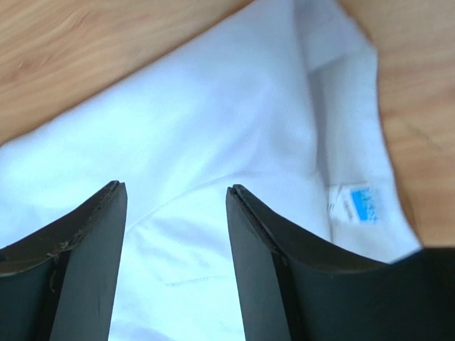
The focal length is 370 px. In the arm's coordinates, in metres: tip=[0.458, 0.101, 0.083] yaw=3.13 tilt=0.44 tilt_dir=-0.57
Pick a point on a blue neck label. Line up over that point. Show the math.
Blue neck label: at (360, 202)
Spot straight below the gripper: (215, 115)
Error right in the image ≈ 0.082 m
Error up in the image ≈ -0.040 m
Image right, in the arm's axes = (cos(yaw), sin(yaw)) = (cos(3.13), sin(3.13)) = (-1.000, 0.012)
Image up, in the arm's axes = (-sin(yaw), cos(yaw)) = (-0.012, -1.000)
Move = error right × image right + error up × image up = 0.082 × (-1.000, 0.012) + (-0.040) × (-0.012, -1.000) = (-0.082, 0.041) m
New position = tip + move = (0.458, 0.101) + (-0.082, 0.041) = (0.376, 0.142) m
Distance to move = √((-0.082)² + 0.041²) = 0.092 m
Already lined up (within 0.02 m)? 0.092 ≥ 0.02, so no
